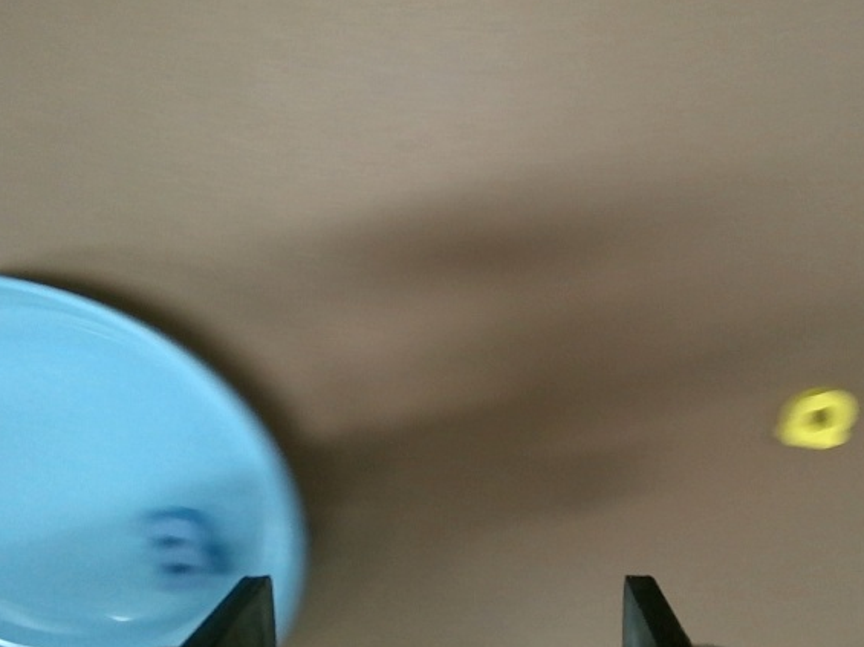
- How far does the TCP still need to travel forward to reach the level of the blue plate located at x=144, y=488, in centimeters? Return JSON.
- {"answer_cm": 7.5}
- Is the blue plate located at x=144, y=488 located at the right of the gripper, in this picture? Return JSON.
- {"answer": false}
